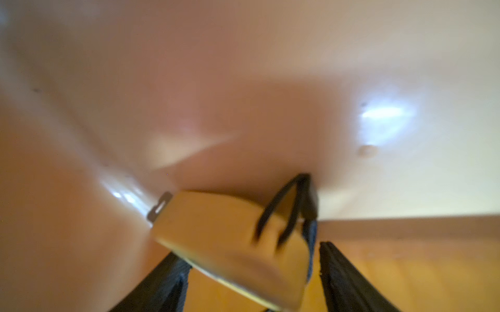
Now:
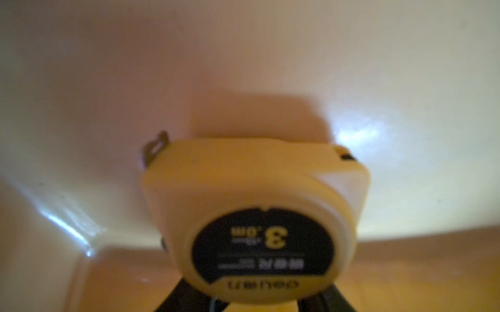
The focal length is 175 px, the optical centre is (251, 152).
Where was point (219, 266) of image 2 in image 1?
moved
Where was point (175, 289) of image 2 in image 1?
on the gripper
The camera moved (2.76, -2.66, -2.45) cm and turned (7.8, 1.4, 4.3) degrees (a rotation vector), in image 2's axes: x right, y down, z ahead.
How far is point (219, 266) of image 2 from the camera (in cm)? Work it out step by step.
Match in image 1: it moved, so can't triangulate
Estimated depth ≈ 5.5 cm
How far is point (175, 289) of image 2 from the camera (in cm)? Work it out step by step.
Match in image 1: it moves with the camera, so can't triangulate
Estimated depth ≈ 6.6 cm
